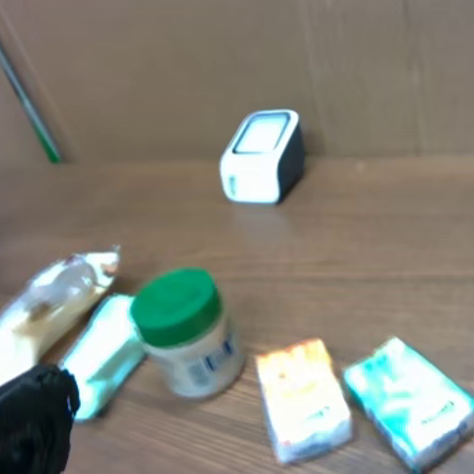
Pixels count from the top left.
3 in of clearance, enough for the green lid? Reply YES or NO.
YES.
